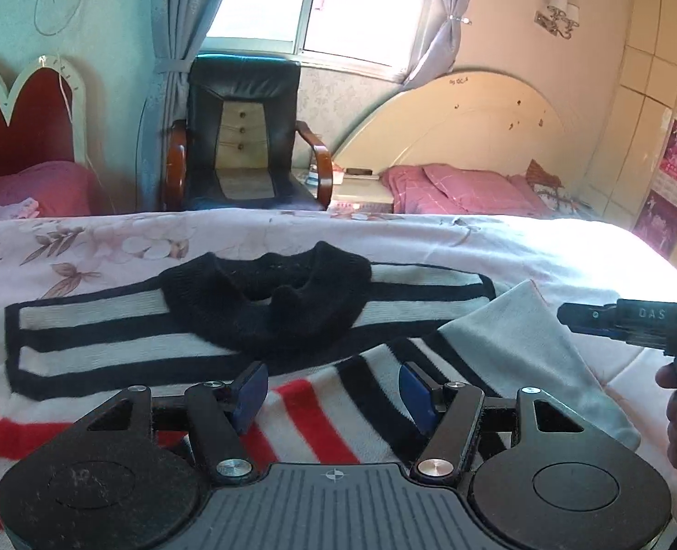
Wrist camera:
Quick one: depth of the striped sweater at (105, 336)? (in mm)

169 mm.

Quick one: depth of the sleeve at (349, 410)? (in mm)

167 mm.

Quick one: depth of the floral bedsheet at (105, 240)? (in mm)

237 mm.

Quick one: depth of the surface at (607, 422)? (in mm)

174 mm.

Quick one: depth of the surface at (471, 131)? (in mm)

1646 mm.

